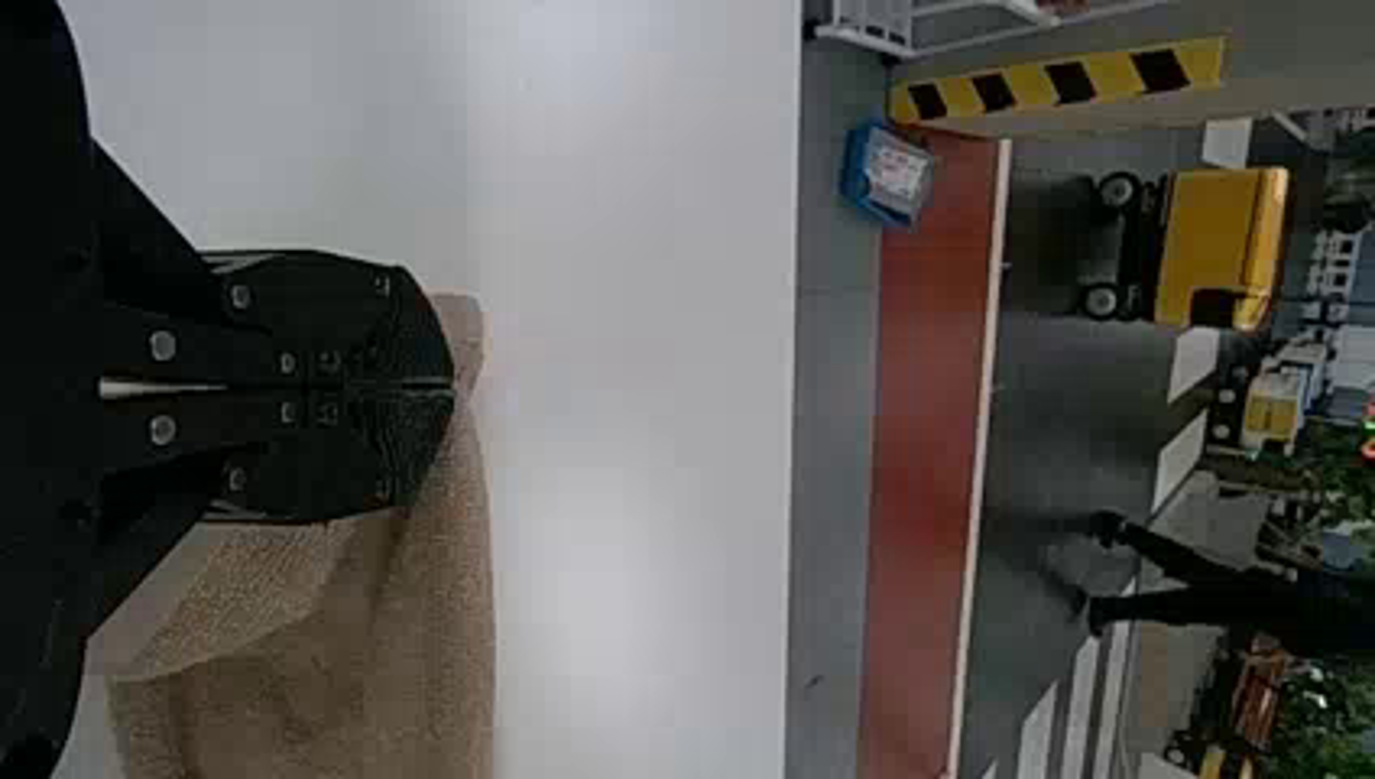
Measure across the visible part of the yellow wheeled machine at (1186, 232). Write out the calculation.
True size ≈ 70.8 cm
Edges: (1178, 326), (1191, 174)
Size in pixels = √((1191 − 1178)² + (326 − 174)²) = 153 px
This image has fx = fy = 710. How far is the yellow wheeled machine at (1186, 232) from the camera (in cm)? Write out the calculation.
Depth = focal length × true size / size in pixels = 710 × 70.8 / 153 = 328.5 cm
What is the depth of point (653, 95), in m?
0.416
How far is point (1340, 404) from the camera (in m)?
9.532
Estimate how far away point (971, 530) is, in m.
2.973
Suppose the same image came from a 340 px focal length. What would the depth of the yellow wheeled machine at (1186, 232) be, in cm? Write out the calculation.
Depth = focal length × true size / size in pixels = 340 × 70.8 / 153 = 157.3 cm
